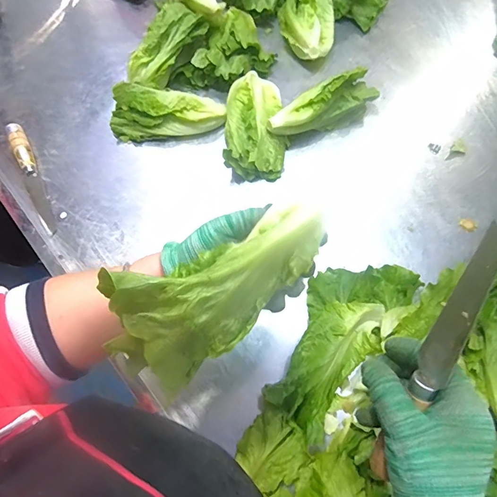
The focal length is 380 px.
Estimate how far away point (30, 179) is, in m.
0.562
